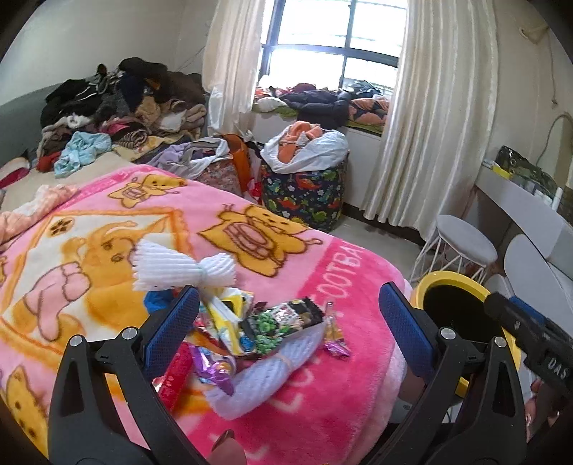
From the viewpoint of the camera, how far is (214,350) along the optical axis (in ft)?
0.65

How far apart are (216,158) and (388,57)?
188.2 centimetres

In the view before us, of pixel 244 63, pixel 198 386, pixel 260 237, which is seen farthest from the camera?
pixel 244 63

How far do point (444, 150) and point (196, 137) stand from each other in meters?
1.83

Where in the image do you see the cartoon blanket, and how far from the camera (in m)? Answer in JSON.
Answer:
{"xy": [304, 229], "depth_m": 0.456}

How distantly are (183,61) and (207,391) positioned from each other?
240.7 cm

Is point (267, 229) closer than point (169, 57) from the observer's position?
Yes

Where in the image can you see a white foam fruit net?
(183, 267)

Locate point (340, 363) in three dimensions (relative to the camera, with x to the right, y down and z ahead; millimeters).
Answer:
(62, 157, 215)

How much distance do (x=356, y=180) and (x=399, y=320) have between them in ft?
4.94

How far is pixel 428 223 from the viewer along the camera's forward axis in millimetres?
1258

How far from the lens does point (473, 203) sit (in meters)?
1.05

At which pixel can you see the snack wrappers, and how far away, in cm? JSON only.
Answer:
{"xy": [247, 329], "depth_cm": 20.9}

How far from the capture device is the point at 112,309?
0.655 ft

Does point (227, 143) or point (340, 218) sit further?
point (340, 218)

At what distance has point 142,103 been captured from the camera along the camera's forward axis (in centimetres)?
110.8

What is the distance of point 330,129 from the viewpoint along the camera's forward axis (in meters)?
1.35

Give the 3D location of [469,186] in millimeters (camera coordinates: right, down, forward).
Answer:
(1153, -261, 1014)

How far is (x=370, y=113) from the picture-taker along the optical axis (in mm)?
1255

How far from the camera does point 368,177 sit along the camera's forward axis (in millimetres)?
1409
